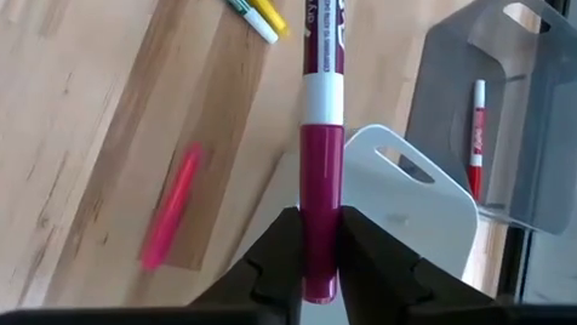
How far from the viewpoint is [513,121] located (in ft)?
1.410

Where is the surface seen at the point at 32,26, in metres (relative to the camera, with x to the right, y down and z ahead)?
(-0.157, -0.083, 0.234)

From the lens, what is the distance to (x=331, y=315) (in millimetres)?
318

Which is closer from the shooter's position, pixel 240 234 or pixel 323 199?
pixel 323 199

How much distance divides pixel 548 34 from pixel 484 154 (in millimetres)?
130

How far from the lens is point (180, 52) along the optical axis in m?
0.275

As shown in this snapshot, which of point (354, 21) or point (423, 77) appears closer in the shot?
point (354, 21)

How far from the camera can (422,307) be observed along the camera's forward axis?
57 millimetres

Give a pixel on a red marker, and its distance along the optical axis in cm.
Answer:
[478, 137], 39.3 cm

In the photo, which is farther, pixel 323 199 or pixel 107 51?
pixel 107 51

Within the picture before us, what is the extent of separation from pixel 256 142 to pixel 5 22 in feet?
0.572

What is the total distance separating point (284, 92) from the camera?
12.25 inches

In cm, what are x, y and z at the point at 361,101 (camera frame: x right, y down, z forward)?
(6.5, -5.4, 34.5)

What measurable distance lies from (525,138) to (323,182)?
0.413 meters

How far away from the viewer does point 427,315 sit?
2.05 inches

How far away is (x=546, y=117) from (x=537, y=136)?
21mm

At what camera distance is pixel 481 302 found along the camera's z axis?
5.8 centimetres

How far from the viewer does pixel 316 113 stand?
0.098 meters
